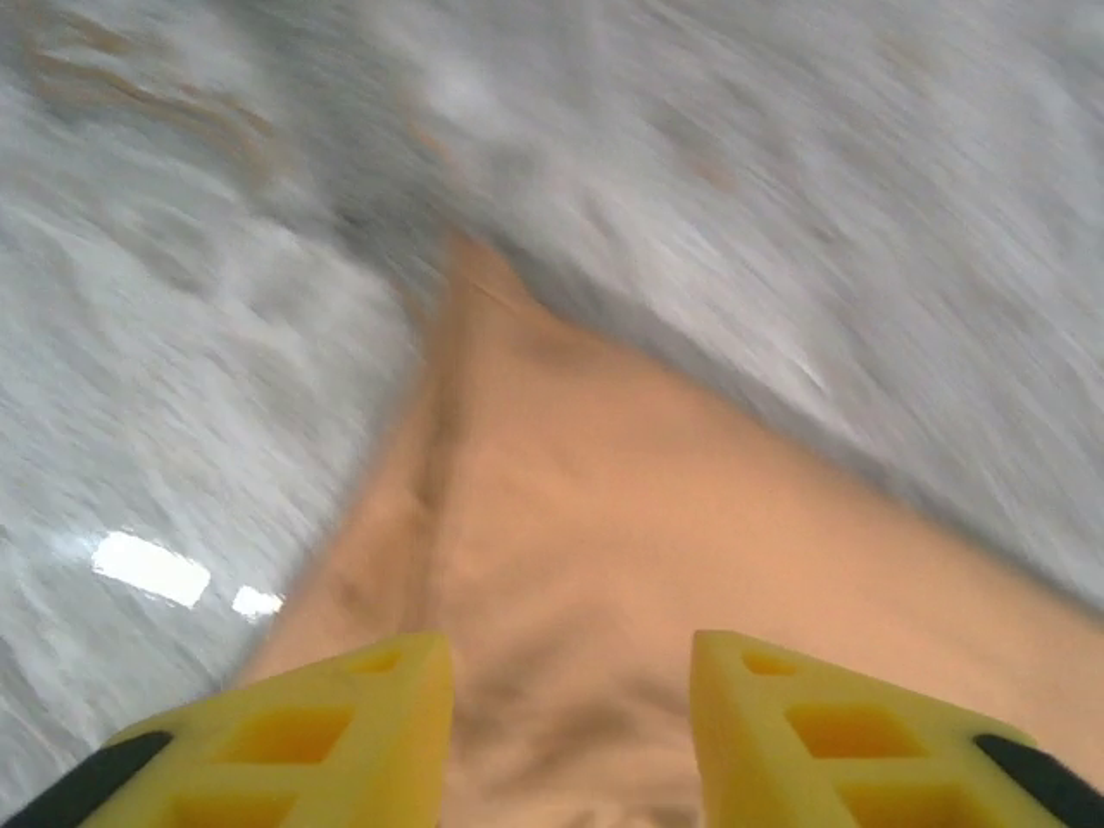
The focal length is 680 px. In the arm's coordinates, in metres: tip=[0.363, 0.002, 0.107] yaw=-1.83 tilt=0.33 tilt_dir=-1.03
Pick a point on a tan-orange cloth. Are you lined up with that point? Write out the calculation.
Tan-orange cloth: at (570, 509)
Going straight down, the gripper lands at: (489, 473)
Gap right in the image ≈ 0.023 m
Gap up in the image ≈ -0.012 m
Image right, in the arm's axes = (cos(yaw), sin(yaw)) = (cos(-1.83), sin(-1.83)) = (-0.256, -0.967)
Image up, in the arm's axes = (-sin(yaw), cos(yaw)) = (0.967, -0.256)
Move = gap right * image right + gap up * image up = 0.023 * (-0.256, -0.967) + (-0.012) * (0.967, -0.256) = (-0.017, -0.019) m
Target = tip + move = (0.363, 0.002) + (-0.017, -0.019) = (0.346, -0.017) m
Distance to move = sqrt((-0.017)^2 + (-0.019)^2) = 0.025 m
Lined up (within 0.02 m)? 0.025 >= 0.02, so no
